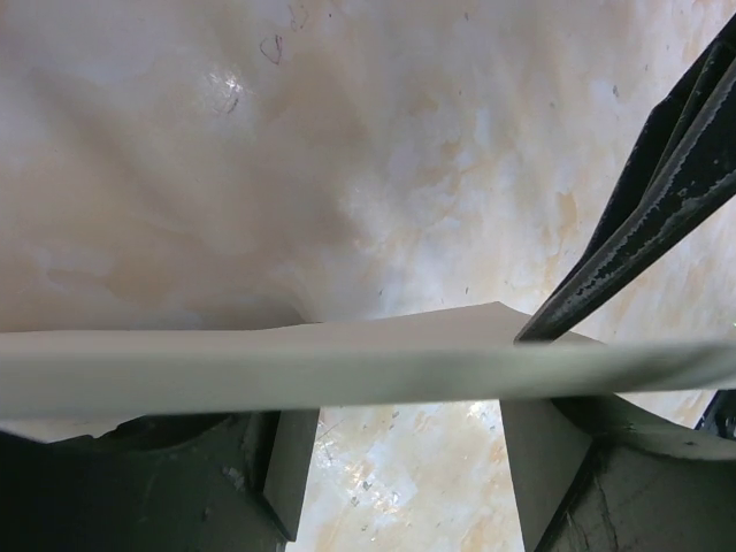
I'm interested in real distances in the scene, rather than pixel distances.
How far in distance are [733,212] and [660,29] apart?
16.4 cm

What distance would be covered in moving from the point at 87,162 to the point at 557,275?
0.597 ft

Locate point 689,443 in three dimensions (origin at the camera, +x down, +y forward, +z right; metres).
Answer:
(0.021, 0.060, 0.041)

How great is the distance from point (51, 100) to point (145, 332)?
0.06 m

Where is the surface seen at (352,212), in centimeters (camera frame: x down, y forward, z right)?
(-1.9, 15.1, -0.4)

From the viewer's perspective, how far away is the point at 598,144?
211 mm

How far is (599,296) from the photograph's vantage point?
0.09 meters

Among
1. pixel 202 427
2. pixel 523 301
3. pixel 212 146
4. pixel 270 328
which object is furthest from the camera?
pixel 523 301

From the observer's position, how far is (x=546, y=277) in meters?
0.21

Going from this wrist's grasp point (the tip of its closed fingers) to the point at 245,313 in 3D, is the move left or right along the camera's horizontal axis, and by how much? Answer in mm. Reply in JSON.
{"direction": "left", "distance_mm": 45}

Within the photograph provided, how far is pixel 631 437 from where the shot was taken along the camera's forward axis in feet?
0.22

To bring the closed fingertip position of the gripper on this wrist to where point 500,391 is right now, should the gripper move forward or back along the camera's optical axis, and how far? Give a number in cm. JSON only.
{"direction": "back", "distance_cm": 5.4}

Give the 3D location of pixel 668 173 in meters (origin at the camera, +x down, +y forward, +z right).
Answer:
(-0.018, 0.083, 0.053)

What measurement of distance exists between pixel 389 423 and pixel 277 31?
0.13 meters

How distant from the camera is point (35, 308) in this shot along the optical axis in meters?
0.11

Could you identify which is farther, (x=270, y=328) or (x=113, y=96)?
(x=270, y=328)

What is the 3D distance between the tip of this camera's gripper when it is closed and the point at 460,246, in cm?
4.9

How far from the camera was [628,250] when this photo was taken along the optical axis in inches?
3.50

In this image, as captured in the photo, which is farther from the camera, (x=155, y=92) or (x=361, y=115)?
(x=361, y=115)

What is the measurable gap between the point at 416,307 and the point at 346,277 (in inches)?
1.28

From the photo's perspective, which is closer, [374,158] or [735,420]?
[374,158]

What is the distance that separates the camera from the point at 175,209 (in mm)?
124

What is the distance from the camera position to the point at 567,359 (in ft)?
0.30

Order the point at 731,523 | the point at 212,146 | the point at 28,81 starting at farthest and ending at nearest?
the point at 212,146 → the point at 28,81 → the point at 731,523

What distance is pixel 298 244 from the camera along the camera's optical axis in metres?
0.14

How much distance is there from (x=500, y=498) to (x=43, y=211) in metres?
0.22

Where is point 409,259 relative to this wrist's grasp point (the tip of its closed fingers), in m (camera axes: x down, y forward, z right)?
(-0.025, 0.019, 0.003)
